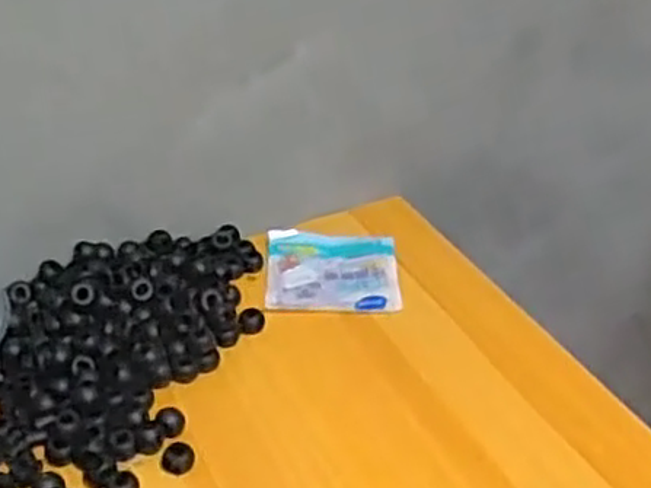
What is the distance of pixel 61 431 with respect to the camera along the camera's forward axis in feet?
1.77

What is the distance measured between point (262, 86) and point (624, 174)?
1.275ft

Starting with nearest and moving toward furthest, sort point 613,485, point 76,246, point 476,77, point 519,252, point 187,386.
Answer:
point 613,485 → point 187,386 → point 76,246 → point 476,77 → point 519,252

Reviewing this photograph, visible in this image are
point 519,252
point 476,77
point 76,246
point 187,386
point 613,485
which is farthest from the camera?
point 519,252

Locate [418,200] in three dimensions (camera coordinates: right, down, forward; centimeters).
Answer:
(7.5, -3.5, 76.1)

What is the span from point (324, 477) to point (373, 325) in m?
0.14

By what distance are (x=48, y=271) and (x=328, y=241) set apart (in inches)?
8.08

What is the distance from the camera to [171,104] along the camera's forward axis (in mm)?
651

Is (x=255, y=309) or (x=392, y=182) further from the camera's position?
(x=392, y=182)

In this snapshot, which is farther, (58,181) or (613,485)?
(58,181)

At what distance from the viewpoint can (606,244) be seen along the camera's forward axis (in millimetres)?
926

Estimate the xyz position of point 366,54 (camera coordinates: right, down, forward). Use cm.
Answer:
(3.0, -13.9, 69.1)

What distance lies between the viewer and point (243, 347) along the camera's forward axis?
2.034 feet

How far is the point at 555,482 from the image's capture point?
0.51 m

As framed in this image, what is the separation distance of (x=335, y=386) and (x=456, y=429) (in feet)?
0.27

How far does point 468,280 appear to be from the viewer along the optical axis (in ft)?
2.19

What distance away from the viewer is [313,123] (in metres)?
0.70

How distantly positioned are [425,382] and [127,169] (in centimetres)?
25.7

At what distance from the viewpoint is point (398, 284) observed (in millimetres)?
665

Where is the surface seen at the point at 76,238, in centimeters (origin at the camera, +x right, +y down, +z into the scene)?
(-17.7, -0.4, 66.8)

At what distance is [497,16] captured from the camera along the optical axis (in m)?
0.72

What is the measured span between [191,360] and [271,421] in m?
0.07
